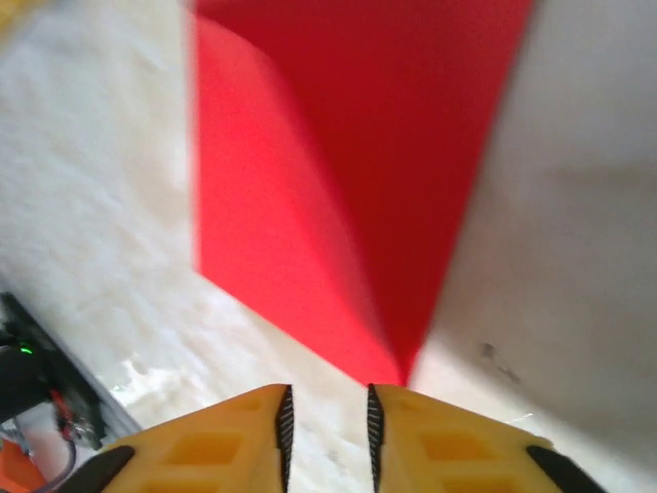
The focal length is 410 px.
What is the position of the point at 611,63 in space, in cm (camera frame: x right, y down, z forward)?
(4.6, -3.0, 6.5)

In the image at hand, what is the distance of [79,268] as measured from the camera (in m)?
0.258

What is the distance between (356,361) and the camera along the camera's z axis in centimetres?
12.4

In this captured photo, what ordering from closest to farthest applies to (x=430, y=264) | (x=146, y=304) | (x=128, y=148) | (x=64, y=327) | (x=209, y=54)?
(x=430, y=264) → (x=209, y=54) → (x=128, y=148) → (x=146, y=304) → (x=64, y=327)

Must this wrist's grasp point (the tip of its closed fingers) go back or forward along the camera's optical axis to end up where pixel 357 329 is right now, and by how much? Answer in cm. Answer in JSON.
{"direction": "forward", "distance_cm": 2.6}

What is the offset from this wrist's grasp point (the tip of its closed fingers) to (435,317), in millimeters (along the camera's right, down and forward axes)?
(26, -19, 8)

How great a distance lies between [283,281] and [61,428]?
412mm

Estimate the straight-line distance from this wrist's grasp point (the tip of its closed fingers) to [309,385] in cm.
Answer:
5.2

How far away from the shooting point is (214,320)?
0.560 ft

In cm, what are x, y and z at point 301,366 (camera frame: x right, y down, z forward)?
(-1.0, 4.1, 14.3)

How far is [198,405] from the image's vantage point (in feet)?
0.685

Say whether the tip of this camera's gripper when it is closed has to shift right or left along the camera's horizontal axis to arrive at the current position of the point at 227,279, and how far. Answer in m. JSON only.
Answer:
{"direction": "left", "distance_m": 0.039}

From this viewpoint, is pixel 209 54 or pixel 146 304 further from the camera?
pixel 146 304

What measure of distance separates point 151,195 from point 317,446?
0.400 feet

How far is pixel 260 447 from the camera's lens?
0.216ft

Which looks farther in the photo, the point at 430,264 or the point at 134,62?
the point at 134,62

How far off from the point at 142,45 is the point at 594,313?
0.158m

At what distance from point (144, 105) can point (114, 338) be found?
169 millimetres

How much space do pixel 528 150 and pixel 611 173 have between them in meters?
0.014

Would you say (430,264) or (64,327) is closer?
(430,264)

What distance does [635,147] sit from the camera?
2.60 inches

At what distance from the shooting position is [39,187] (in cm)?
25.6

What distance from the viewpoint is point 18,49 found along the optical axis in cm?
20.8

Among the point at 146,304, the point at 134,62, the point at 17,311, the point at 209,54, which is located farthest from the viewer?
the point at 17,311

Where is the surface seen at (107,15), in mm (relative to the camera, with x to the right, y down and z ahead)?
(-82, -87, 148)

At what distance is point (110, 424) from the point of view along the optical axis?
339 mm
